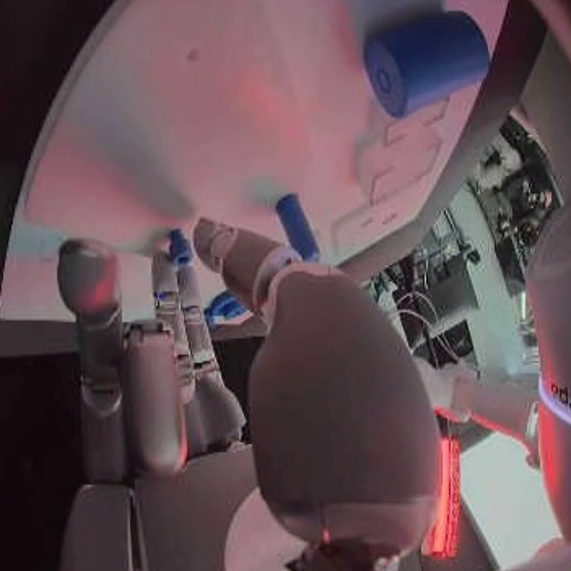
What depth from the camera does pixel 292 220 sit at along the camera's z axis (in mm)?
135

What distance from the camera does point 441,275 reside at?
1422 millimetres

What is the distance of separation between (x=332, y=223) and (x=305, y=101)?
0.139m

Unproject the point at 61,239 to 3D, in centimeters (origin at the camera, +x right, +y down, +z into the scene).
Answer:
(-11.3, -2.4, 7.3)

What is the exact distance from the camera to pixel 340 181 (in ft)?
0.555

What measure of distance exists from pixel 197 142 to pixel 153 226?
0.049 meters

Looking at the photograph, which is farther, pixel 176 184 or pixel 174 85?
pixel 176 184

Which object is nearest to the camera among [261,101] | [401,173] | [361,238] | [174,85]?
[174,85]

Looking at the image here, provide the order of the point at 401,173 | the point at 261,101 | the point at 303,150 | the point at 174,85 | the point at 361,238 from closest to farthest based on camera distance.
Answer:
the point at 174,85 < the point at 261,101 < the point at 303,150 < the point at 401,173 < the point at 361,238

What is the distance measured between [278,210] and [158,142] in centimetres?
8.1

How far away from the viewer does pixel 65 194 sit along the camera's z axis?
0.198 ft

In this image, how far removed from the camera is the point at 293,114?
100 millimetres

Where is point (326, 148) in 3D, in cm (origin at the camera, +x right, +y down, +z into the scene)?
(2.7, -6.9, 13.1)

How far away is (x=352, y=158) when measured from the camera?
152 mm

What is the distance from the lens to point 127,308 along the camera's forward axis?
0.171 metres

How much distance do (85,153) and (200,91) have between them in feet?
0.160

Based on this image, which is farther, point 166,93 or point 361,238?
point 361,238

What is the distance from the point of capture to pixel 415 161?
15.9 cm

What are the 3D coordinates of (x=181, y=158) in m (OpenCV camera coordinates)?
(-0.045, -0.048, 0.088)

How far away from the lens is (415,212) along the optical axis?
336mm

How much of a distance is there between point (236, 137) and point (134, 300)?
14.9 cm
